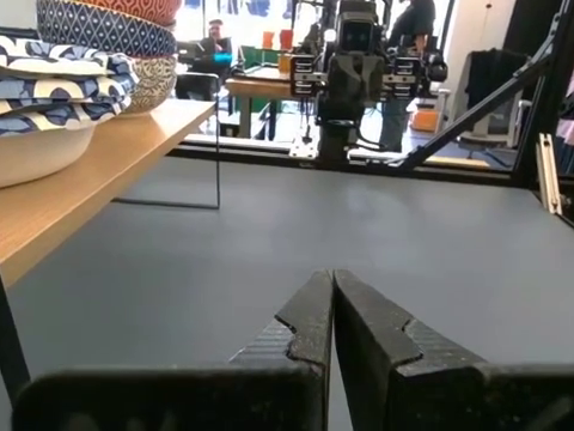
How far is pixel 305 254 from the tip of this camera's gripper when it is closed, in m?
0.365

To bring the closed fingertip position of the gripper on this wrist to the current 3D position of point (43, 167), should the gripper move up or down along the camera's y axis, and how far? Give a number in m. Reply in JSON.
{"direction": "up", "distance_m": 0.046}

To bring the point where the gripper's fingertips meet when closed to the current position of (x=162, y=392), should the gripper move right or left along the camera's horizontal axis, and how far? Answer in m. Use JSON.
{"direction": "left", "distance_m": 0.024}

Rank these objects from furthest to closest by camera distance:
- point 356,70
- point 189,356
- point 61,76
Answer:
point 356,70, point 189,356, point 61,76

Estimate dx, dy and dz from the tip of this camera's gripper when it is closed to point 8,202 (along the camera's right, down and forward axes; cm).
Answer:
(-14.8, -2.6, 8.1)

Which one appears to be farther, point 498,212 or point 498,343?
point 498,212

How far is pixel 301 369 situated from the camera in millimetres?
35

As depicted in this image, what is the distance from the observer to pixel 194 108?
446 millimetres

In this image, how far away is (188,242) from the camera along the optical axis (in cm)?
48.2

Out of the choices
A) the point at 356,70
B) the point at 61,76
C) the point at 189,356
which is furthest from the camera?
the point at 356,70

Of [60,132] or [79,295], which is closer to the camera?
[60,132]

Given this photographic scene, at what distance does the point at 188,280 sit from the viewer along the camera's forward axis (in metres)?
0.414

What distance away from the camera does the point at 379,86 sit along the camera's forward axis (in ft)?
1.914

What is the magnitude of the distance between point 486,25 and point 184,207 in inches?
145.38

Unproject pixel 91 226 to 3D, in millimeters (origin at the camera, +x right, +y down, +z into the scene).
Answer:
(-251, 15, 501)

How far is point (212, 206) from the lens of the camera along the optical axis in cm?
57.3

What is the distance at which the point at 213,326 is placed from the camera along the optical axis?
1.178 ft

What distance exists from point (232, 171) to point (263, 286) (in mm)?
346

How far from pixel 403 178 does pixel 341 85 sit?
0.238 metres

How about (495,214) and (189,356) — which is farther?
(495,214)

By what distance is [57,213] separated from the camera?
0.186 meters

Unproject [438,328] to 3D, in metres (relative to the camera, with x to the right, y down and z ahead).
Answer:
(0.147, 0.110, 0.372)

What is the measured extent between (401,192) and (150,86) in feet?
1.517

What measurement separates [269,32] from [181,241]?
9.294 ft

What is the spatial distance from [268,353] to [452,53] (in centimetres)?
391.5

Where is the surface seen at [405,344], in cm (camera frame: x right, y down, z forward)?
(2.0, 2.1, 6.3)

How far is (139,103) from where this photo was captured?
36.7 centimetres
